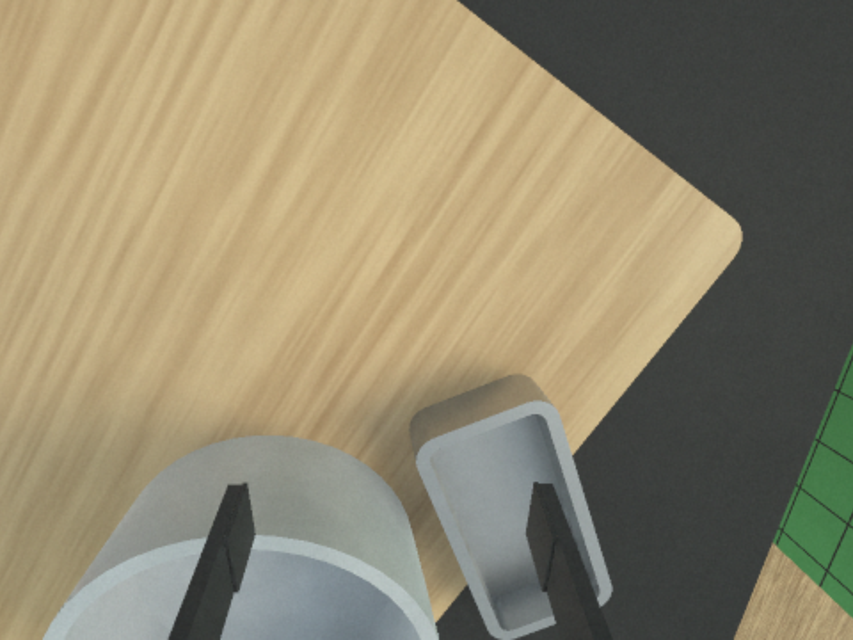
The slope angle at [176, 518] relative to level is 87°.
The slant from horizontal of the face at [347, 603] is 0°.
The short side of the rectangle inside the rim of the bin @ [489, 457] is 42mm.
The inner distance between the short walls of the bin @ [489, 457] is 91mm.
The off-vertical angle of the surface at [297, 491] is 3°.
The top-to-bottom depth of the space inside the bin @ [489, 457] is 16mm.
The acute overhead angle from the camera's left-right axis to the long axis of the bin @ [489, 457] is 70°.
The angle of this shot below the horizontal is 69°.
